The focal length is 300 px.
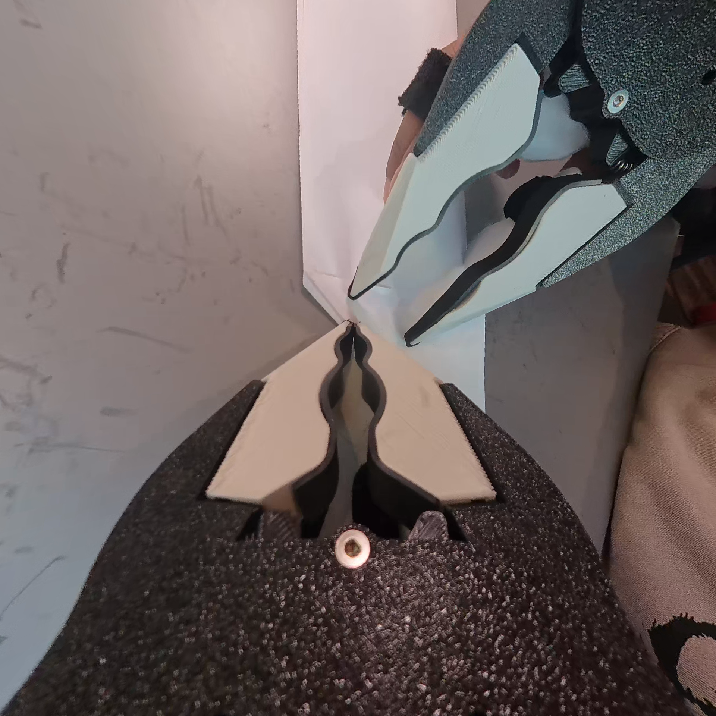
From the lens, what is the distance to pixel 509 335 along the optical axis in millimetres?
209

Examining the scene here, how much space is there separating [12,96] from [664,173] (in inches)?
9.44

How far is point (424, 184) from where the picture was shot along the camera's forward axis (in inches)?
4.57

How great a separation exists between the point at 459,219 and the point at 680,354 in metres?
0.253

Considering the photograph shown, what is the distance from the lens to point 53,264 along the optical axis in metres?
0.109

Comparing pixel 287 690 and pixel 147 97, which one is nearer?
pixel 287 690

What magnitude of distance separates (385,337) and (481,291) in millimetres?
54

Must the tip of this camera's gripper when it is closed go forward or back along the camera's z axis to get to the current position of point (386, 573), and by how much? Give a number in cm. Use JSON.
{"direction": "back", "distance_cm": 10.4}

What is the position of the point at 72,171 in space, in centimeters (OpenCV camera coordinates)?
(-10.9, -7.1, 11.5)

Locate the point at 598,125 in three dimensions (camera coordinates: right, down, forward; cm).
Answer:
(8.8, -8.6, 11.1)

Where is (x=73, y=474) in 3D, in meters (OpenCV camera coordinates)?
(-0.098, 0.040, 0.104)

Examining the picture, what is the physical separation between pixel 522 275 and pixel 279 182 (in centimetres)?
12.5

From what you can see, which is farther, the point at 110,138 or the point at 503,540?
the point at 110,138

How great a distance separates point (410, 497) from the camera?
2.66 inches

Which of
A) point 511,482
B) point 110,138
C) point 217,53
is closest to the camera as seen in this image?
point 511,482

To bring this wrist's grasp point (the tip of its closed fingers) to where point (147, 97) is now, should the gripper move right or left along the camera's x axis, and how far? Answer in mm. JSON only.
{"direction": "left", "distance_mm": 91}

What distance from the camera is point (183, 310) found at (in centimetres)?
12.5

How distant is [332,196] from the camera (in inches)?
6.42

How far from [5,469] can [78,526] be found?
0.029m

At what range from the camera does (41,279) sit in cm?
10.7

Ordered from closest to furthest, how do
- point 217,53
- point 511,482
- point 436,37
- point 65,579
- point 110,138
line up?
point 511,482 < point 65,579 < point 110,138 < point 217,53 < point 436,37

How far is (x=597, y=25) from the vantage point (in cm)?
8.8

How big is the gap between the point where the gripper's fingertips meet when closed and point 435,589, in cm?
11.8

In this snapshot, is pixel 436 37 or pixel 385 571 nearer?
pixel 385 571

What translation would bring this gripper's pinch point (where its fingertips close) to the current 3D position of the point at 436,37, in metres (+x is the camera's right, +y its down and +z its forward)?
(0.057, -0.217, 0.064)

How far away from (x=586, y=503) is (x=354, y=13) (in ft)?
1.195

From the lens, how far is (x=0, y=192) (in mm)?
105
